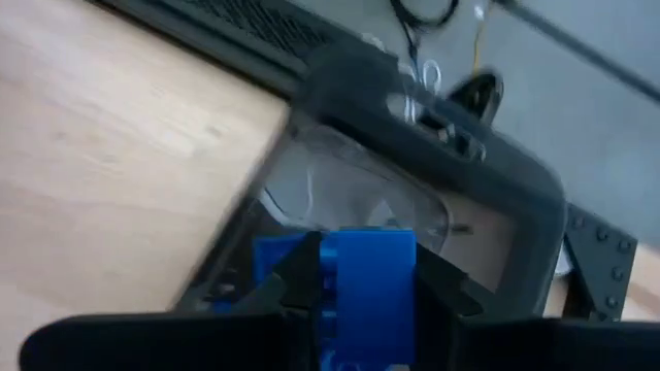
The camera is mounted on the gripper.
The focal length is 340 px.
depth to the blue block at pixel [366, 270] (centimeters) = 8.0
camera-nearest of point [581, 105] and point [80, 72] = point [80, 72]
point [299, 47] depth from viewpoint (centimeters) = 21.2
straight-line distance point [360, 187] to the blue block at pixel [366, 270] (centimeters) = 13.7
estimated depth of point [360, 187] (centimeters) = 21.6
point [124, 207] camera depth (centimeters) = 18.9
